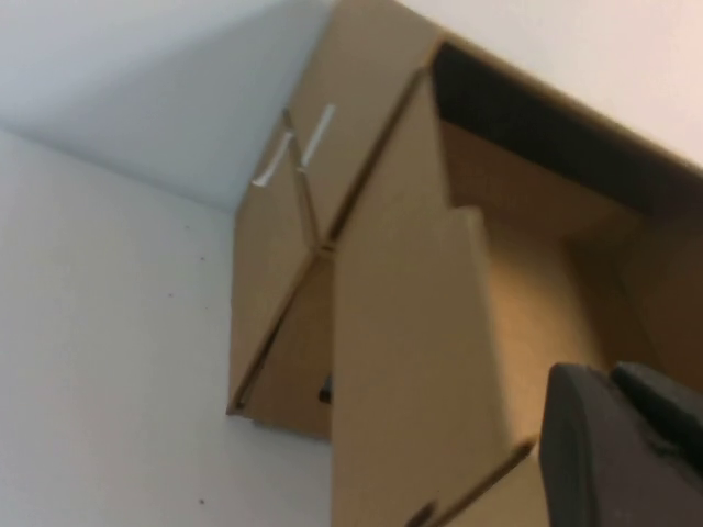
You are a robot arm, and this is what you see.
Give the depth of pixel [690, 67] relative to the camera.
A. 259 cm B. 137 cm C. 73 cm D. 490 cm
C. 73 cm
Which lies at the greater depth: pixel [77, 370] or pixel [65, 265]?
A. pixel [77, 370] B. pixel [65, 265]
B. pixel [65, 265]
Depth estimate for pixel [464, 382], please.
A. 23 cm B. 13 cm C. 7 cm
A. 23 cm
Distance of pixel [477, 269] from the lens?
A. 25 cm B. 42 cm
A. 25 cm
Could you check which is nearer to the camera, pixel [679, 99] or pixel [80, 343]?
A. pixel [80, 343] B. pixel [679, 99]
A. pixel [80, 343]
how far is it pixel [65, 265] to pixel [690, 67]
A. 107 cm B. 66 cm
B. 66 cm
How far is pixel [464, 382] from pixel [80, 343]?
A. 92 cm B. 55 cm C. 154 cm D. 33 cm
D. 33 cm
